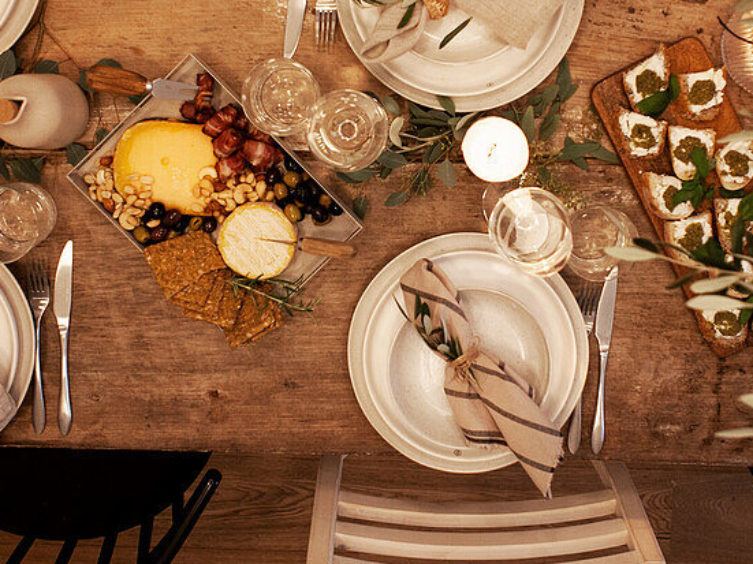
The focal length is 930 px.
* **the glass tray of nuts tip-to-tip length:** 0.293 m.
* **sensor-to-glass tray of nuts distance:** 0.993 m.
